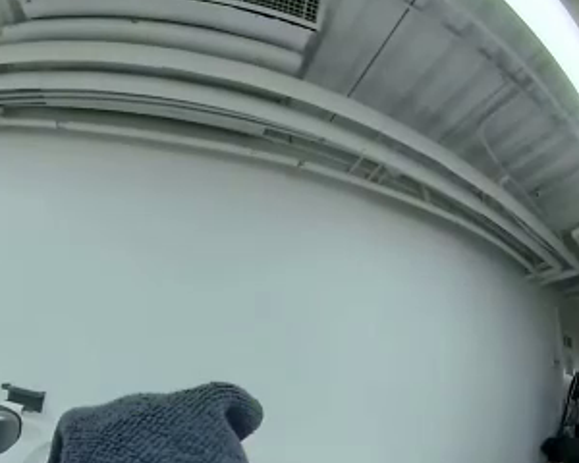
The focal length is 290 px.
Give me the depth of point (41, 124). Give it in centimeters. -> about 119.1 cm
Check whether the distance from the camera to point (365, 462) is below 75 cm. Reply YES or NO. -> NO
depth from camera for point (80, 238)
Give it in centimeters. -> about 108.1 cm
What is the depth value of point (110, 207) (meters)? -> about 1.214 m
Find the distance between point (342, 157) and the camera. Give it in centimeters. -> about 191.0 cm
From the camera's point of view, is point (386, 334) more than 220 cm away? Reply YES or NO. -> NO
